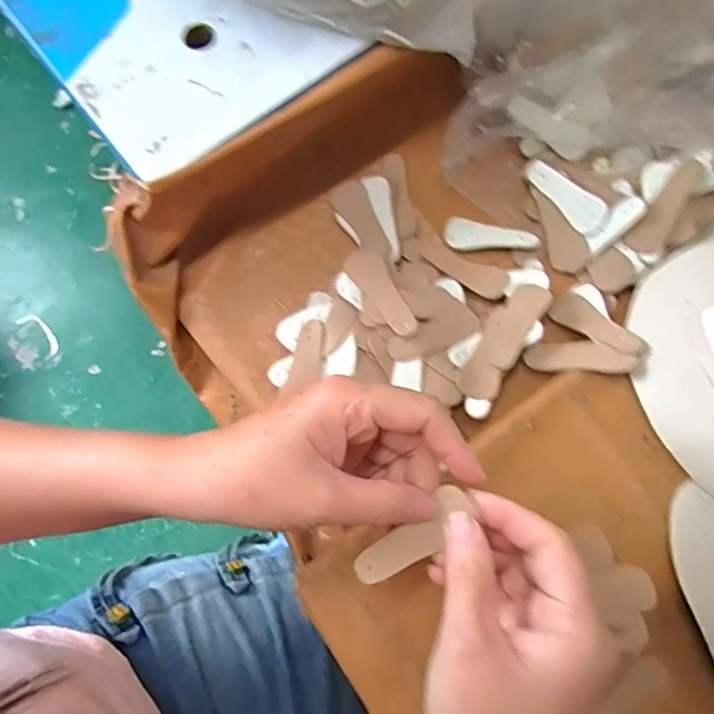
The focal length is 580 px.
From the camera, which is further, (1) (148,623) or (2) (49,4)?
(1) (148,623)

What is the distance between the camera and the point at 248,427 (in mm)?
245

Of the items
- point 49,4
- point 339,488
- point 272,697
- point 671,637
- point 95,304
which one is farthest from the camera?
point 95,304

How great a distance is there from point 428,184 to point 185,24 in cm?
17.9

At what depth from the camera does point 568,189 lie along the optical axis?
37.8 cm

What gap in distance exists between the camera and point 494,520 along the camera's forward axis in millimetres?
248

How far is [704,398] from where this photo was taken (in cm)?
32.2

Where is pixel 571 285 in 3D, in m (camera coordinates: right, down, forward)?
(0.141, -0.047, 0.385)

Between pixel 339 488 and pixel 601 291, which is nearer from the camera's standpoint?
pixel 339 488

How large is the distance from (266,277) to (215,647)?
25.8 cm

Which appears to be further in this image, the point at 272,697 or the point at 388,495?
the point at 272,697

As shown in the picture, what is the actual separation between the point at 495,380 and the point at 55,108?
1262mm

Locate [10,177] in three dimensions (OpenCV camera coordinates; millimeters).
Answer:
(-711, -369, 1200)

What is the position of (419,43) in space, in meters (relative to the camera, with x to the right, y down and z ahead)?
(0.035, -0.176, 0.328)

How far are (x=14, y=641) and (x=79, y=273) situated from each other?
36.14 inches

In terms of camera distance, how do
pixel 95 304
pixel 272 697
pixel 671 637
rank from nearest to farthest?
pixel 671 637 < pixel 272 697 < pixel 95 304

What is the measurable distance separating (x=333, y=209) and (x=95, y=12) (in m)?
0.180

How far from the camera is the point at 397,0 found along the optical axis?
0.314m

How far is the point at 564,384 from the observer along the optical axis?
347 millimetres

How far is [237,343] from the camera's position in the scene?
374 millimetres

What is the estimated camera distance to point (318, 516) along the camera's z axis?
0.770 feet

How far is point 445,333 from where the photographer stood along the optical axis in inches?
13.73

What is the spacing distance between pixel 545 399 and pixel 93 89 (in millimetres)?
314
